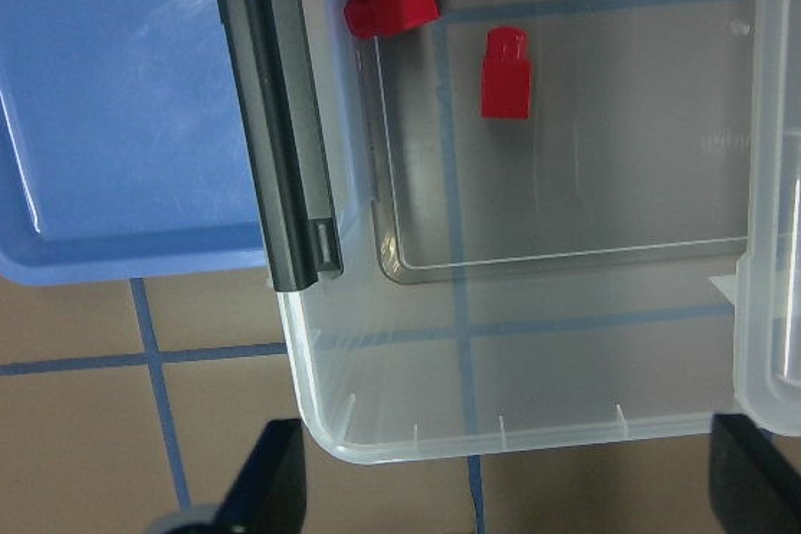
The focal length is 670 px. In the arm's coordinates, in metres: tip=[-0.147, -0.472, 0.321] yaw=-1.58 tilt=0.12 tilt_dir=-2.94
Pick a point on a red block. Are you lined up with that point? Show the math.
Red block: at (506, 66)
Where the gripper would land: (459, 169)
Gap right in the picture ≈ 0.029 m
Gap up in the picture ≈ 0.073 m
Picture right, in the arm's axes = (cos(yaw), sin(yaw)) = (cos(-1.58), sin(-1.58)) = (-0.009, -1.000)
Picture up, in the arm's axes = (-sin(yaw), cos(yaw)) = (1.000, -0.009)
Move = gap right × picture right + gap up × picture up = 0.029 × (-0.009, -1.000) + 0.073 × (1.000, -0.009) = (0.073, -0.030) m
New position = tip + move = (-0.147, -0.472) + (0.073, -0.030) = (-0.074, -0.502) m
Distance to move = √(0.073² + (-0.030)²) = 0.079 m
Lined up (within 0.02 m)? 0.079 ≥ 0.02, so no
